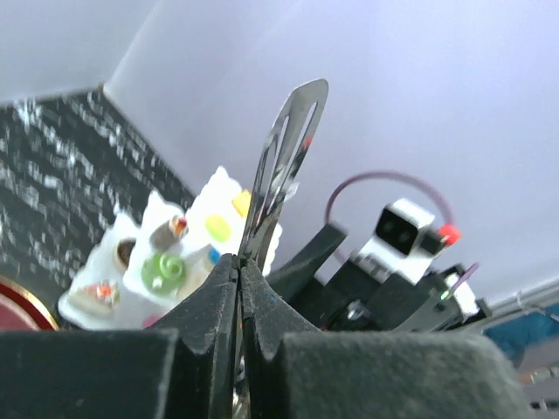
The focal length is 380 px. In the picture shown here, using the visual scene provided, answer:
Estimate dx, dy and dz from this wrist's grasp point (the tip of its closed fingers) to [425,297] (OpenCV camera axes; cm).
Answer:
(13.7, 5.3, 17.5)

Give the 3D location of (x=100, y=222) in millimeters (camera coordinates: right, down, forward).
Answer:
(-339, 24, 688)

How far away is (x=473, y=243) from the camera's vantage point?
83.5cm

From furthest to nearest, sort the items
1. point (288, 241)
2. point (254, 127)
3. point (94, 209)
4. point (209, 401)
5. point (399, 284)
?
point (288, 241)
point (254, 127)
point (94, 209)
point (399, 284)
point (209, 401)

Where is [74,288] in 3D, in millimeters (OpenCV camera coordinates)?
(-312, 121, 546)

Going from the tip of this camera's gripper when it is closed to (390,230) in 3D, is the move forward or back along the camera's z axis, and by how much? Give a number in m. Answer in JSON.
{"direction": "forward", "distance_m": 0.221}

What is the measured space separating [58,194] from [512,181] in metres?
0.85

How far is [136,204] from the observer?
0.78m

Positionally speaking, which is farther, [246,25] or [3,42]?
[246,25]

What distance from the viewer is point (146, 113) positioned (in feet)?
3.09

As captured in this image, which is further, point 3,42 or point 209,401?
point 3,42

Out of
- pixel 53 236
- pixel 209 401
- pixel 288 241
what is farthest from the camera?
pixel 288 241

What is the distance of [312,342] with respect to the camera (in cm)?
3.3

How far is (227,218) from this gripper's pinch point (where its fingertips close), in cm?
39.8

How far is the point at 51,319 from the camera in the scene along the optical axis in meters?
0.50

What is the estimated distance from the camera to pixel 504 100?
0.72 metres

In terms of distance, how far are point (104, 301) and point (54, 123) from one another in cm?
41.0

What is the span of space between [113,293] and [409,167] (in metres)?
0.62

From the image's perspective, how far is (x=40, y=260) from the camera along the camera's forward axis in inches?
21.97

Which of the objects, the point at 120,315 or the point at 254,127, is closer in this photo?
the point at 120,315

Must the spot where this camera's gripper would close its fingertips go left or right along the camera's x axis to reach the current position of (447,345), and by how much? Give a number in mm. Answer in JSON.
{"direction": "right", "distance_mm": 31}

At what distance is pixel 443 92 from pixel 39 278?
2.531 ft

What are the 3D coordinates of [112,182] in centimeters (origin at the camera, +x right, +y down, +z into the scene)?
(-35.2, -5.6, 76.5)

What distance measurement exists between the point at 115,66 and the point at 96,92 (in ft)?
0.26

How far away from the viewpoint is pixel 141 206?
79.5cm

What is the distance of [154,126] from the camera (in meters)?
0.95

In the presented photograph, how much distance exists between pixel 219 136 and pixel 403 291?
667mm
